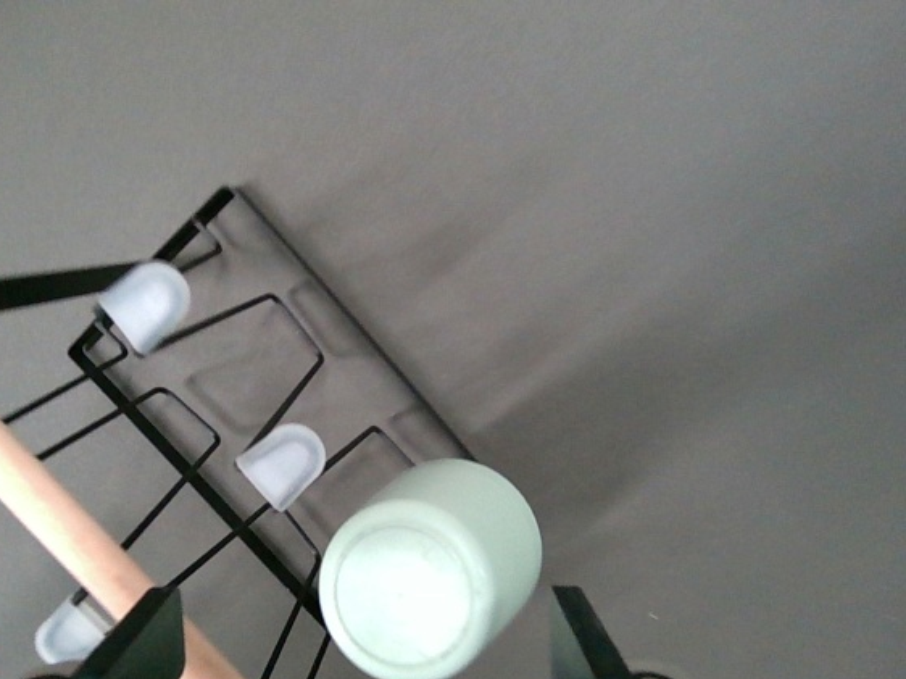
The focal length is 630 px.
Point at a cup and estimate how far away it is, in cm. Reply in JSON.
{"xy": [431, 570], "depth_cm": 18.6}
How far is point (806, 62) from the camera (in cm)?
28.3
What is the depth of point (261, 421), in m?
0.35
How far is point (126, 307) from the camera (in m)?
0.18
